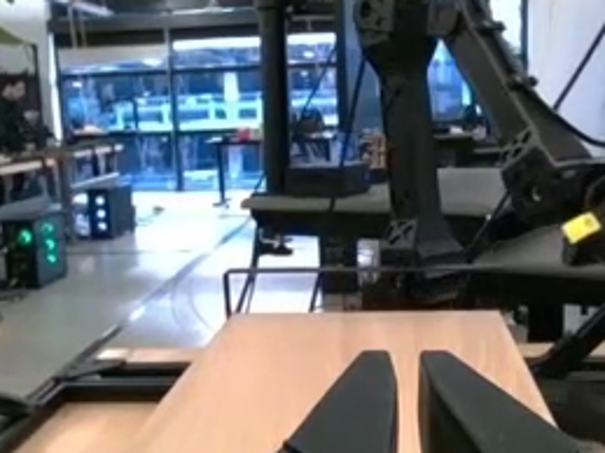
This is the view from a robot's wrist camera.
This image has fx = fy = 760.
- the surface at 318,444 camera distance: 7.5 centimetres
- sensor-to-surface at 211,178 distance: 581.3 centimetres
- camera-to-surface at 45,24 distance: 568.6 centimetres
- distance between the surface at 407,29 and the surface at 45,24: 552.7 centimetres
